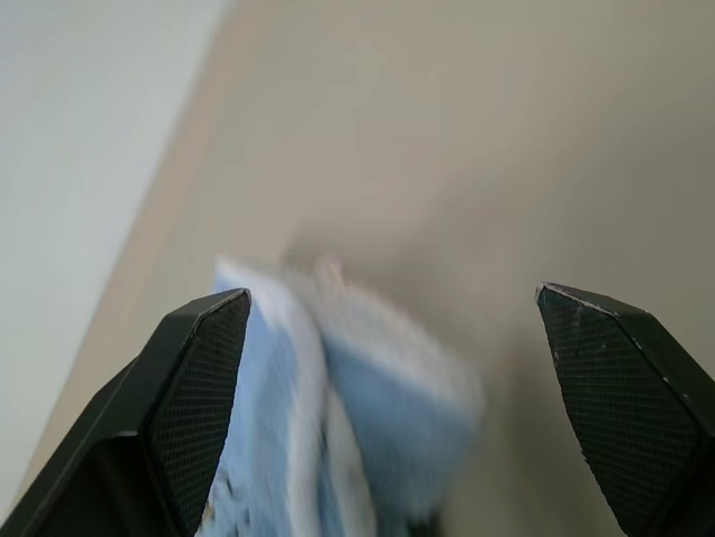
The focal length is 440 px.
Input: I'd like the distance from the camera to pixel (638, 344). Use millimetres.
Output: Close to 68 millimetres.
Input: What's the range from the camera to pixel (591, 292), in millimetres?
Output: 90 millimetres or so.
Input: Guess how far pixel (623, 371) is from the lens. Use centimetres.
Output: Looks like 7.1 centimetres.
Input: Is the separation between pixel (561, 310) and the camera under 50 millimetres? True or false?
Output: False.
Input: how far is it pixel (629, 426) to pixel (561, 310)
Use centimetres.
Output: Somewhere around 2.8 centimetres.
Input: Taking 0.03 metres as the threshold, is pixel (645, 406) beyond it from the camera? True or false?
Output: True.
